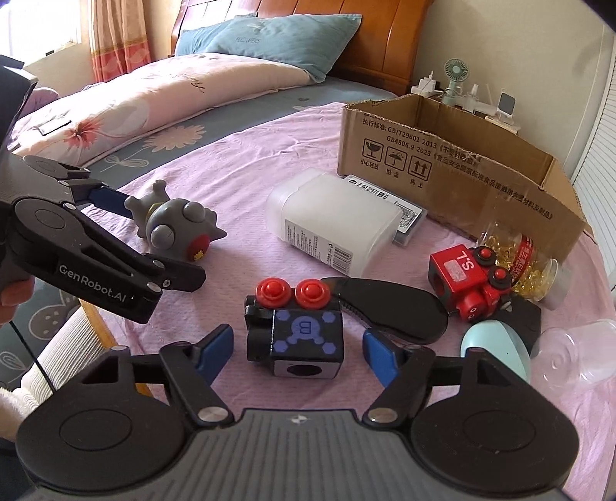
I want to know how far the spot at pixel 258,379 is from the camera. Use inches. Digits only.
5.6
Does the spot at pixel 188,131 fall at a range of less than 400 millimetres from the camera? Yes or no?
no
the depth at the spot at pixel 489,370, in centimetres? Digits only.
7.3
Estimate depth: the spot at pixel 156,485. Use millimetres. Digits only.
31
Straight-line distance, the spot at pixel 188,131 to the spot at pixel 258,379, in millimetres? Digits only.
622
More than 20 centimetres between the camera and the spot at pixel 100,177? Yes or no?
yes
